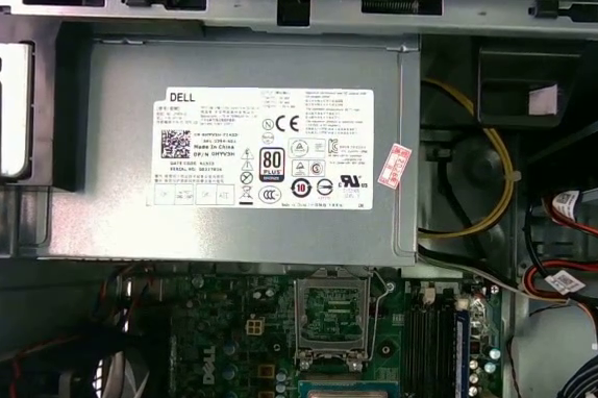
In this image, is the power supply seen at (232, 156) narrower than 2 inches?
nope
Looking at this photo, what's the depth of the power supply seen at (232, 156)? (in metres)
Roughly 0.144 metres.
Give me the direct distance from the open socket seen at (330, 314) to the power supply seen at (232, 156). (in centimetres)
I get 16.4 centimetres.
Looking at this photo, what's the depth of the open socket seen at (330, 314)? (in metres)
Close to 0.285 metres.
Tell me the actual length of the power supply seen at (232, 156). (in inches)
Probably 4.5 inches.
